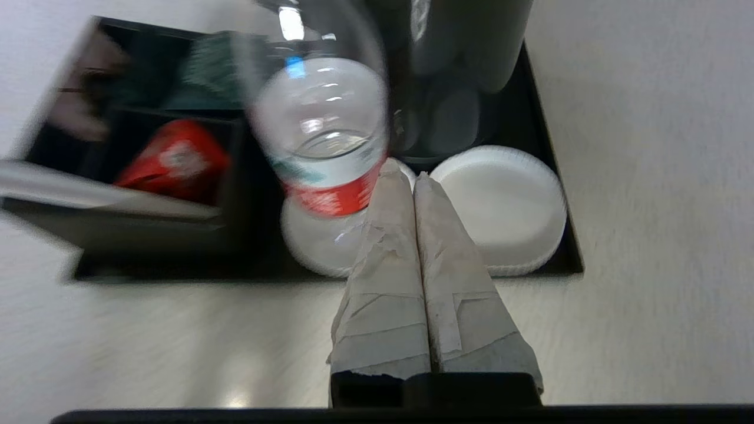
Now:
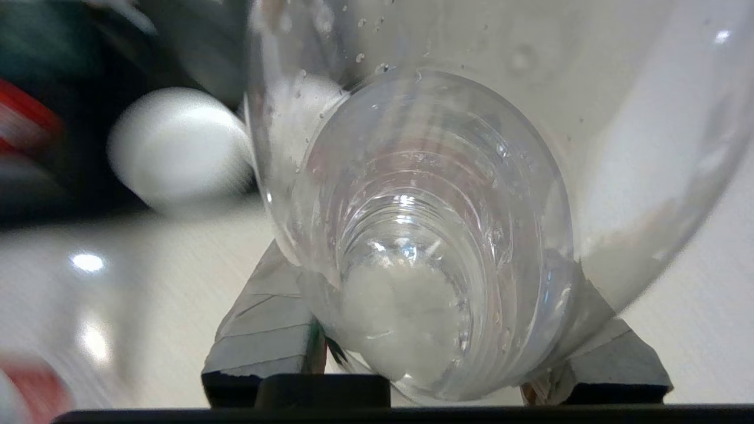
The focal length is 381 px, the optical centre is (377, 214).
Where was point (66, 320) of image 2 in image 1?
[210, 398]
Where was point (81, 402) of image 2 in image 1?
out of view
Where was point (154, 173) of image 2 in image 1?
[323, 237]
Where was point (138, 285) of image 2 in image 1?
[290, 367]
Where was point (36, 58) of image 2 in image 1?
[229, 105]
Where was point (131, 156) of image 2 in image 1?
[301, 215]
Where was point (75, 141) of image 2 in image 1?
[249, 193]
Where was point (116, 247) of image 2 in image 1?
[271, 316]
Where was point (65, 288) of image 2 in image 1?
[213, 357]
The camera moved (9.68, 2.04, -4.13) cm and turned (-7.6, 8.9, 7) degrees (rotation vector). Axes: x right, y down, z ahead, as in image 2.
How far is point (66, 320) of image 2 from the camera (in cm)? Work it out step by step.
In image 1: (210, 398)
Lens distortion: small
Corrected for the turn = (210, 398) rotated by (7.6, -8.9, -7) degrees = (168, 373)
Parallax in x = 168 - 66 = 102 px
Pixels from centre = 168 - 377 = -209 px
Depth = (focal length · move right - pixels from centre · move ahead) / parallax = (381 · 9.68 - (-209) · (-4.13)) / 102 = (3688.08 - 863.17) / 102 = 2824.91 / 102 = 27.7 cm
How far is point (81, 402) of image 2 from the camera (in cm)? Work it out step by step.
In image 1: out of view, so can't triangulate
Estimated depth ≈ 25.4 cm
